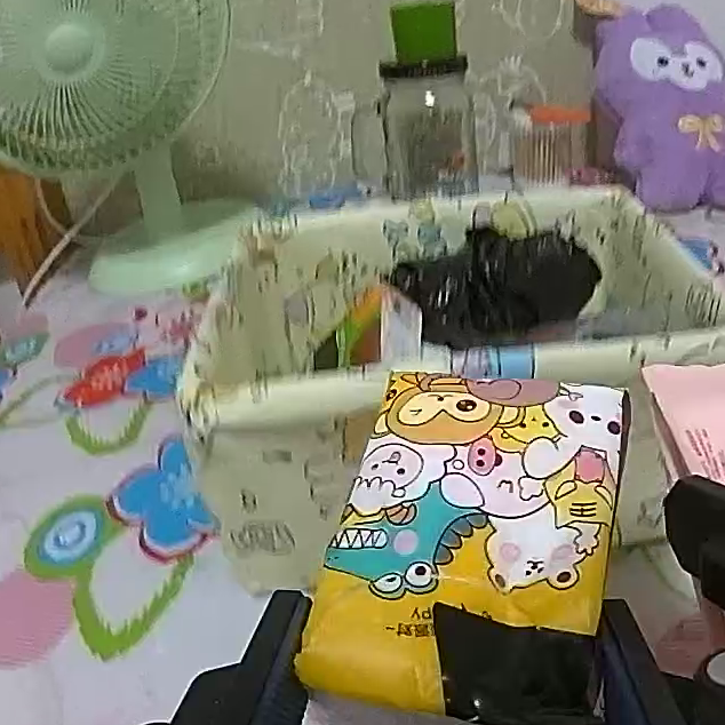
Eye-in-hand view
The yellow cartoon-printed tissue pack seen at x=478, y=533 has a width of 4 centimeters.
